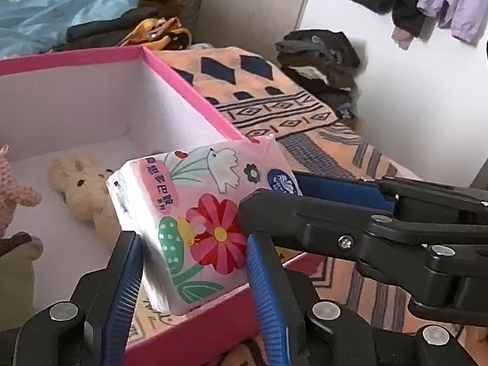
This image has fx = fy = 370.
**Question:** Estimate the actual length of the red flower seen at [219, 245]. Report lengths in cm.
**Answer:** 2.7 cm.

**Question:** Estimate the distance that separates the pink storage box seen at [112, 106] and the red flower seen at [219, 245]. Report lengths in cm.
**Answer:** 25.0 cm.

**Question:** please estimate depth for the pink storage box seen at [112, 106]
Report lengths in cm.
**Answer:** 34.4 cm.

